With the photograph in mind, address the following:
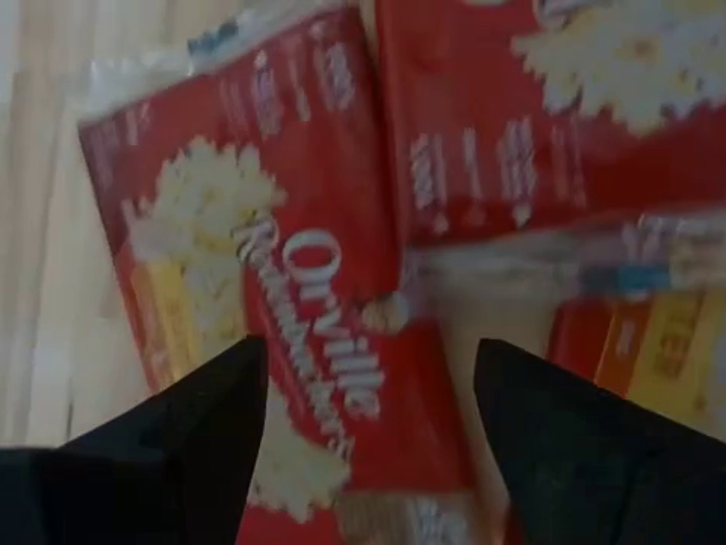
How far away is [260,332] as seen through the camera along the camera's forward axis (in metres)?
0.141

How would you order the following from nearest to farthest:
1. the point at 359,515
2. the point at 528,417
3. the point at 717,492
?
the point at 717,492 → the point at 528,417 → the point at 359,515

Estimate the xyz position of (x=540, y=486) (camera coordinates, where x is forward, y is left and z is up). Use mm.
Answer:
(82, -29, -35)

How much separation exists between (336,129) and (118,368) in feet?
0.401

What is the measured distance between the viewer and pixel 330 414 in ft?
0.458

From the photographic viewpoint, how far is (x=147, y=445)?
0.059 metres

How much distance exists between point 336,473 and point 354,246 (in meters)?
0.068

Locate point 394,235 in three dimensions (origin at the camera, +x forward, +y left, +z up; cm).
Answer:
(12.5, -0.8, 0.9)

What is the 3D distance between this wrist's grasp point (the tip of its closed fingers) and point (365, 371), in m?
0.026

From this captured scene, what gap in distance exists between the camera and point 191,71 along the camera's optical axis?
15.2 centimetres

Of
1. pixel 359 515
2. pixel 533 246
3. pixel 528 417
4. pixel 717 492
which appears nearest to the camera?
pixel 717 492

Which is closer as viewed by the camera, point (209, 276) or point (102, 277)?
point (209, 276)

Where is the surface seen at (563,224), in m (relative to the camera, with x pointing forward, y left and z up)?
(0.113, -0.045, 0.011)

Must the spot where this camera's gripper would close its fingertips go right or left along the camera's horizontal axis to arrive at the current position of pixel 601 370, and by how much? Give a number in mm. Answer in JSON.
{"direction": "right", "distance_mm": 55}

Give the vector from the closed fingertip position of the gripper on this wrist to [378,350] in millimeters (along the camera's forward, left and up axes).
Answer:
(22, 0, -1)

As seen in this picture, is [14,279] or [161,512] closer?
[161,512]

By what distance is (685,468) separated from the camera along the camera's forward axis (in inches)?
2.22

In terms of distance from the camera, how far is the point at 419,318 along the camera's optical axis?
130mm

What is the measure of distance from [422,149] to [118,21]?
116 millimetres

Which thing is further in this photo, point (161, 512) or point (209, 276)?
point (209, 276)

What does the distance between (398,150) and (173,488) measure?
9.1 centimetres

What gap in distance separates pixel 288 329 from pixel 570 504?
8.5cm

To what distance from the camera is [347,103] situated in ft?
0.411

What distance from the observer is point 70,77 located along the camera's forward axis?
16.6 cm

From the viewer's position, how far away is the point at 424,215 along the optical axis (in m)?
0.120

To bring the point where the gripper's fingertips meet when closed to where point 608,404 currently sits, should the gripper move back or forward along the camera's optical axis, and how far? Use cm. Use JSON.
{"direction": "back", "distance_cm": 3.5}
